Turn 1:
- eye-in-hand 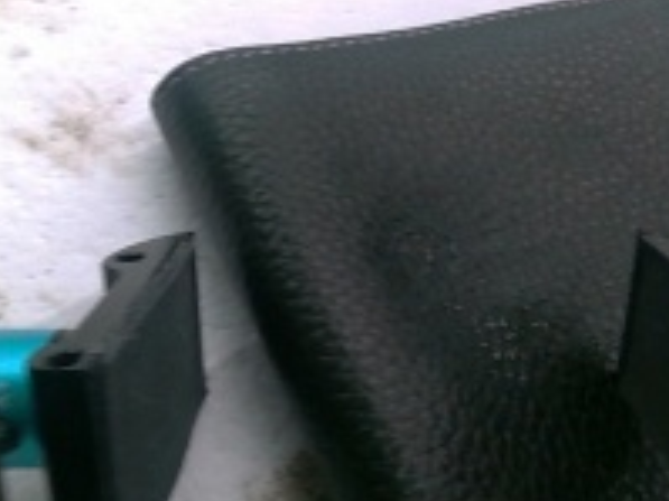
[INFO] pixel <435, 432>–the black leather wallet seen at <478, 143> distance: 2.0in
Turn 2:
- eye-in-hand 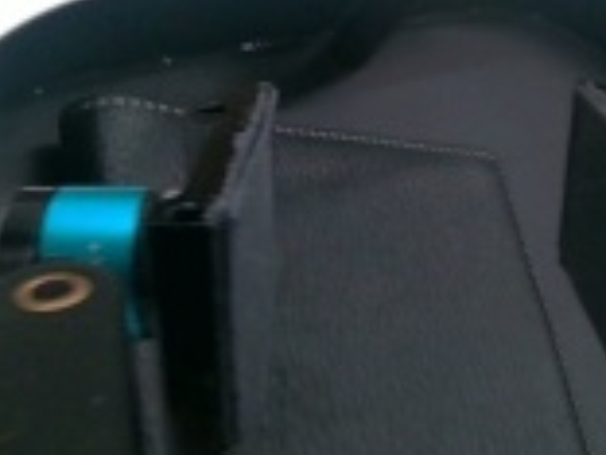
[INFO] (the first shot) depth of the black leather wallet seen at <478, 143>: 4.7in
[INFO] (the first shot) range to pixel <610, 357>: 4.1in
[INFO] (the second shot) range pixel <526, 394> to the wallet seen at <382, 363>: 1.5in
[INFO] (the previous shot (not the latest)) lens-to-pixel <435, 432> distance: 3.7in
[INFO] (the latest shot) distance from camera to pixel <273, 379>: 6.1in
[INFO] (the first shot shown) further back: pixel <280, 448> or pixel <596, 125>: pixel <596, 125>
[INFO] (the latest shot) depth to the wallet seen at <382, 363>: 6.7in
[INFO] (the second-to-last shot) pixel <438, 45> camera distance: 5.1in
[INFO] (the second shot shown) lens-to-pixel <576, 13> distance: 11.5in
